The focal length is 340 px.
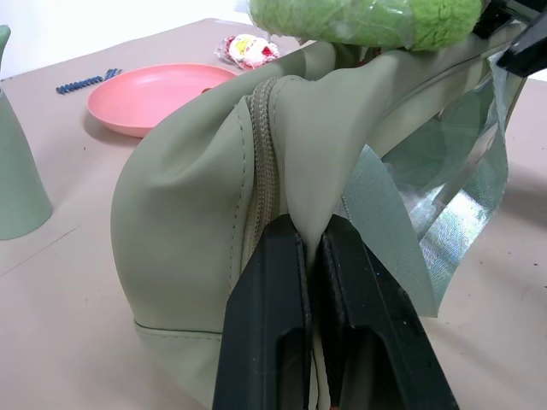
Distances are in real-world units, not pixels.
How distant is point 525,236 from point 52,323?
1.174 ft

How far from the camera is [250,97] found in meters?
0.106

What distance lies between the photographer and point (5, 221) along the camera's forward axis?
250 mm

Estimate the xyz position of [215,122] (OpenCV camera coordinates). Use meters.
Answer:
(-0.018, -0.027, 0.107)

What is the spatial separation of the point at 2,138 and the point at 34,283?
105mm

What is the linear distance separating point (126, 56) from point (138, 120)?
269 mm

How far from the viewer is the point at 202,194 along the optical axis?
9.8 centimetres

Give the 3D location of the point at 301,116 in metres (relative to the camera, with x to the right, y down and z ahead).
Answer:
(0.007, -0.024, 0.091)

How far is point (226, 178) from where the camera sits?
3.81 inches

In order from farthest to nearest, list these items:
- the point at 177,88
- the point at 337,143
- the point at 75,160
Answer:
the point at 177,88 > the point at 75,160 > the point at 337,143

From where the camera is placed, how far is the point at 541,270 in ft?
0.814

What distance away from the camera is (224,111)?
109mm

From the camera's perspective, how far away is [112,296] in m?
0.229

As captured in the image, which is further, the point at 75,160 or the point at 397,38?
the point at 75,160

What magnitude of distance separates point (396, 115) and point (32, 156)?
0.904 feet

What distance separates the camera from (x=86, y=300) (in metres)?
0.226

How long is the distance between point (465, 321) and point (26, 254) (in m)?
0.320

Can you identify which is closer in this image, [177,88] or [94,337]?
[94,337]

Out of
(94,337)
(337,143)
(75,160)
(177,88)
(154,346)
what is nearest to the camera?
(337,143)

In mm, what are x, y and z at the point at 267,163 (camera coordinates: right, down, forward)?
(-2, -12, 97)

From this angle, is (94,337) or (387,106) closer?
(387,106)

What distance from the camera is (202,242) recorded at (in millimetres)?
105

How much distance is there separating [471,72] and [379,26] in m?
0.071
